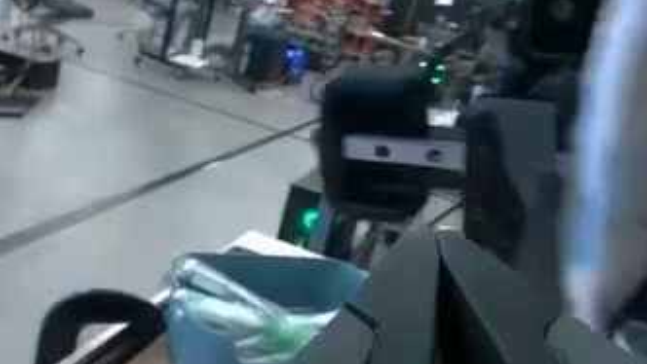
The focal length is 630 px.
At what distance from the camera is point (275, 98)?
5861mm

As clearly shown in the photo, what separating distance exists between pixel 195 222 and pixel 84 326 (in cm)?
267.3

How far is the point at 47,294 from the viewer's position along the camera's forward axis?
2.30 meters

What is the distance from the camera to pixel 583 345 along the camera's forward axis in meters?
0.06

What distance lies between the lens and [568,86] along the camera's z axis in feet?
0.73

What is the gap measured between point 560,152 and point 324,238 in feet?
5.67

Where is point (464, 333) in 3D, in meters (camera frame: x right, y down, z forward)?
(0.018, 0.019, 0.080)

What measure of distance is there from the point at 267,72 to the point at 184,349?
5307 millimetres

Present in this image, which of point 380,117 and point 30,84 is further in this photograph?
point 30,84

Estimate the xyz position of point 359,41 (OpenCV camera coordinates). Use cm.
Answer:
(32.3, -123.1, 548.3)

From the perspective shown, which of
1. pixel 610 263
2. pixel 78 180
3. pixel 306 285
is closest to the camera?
pixel 610 263

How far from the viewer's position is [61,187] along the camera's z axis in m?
3.23

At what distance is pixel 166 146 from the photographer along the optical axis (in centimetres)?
428.6

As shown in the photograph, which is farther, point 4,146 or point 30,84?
point 30,84

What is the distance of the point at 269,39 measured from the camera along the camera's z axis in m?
5.63

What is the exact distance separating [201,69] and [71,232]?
330.4 cm

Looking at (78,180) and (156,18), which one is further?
(156,18)

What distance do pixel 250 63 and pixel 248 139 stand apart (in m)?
1.17

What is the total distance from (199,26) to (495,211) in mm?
5822

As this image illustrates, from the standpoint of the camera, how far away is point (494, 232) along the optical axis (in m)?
0.22

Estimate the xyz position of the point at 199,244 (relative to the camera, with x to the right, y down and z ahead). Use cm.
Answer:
(-56.8, 28.7, 301.1)

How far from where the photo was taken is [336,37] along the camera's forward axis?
5519 mm

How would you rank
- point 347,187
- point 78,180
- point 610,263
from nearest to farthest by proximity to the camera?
point 610,263, point 347,187, point 78,180
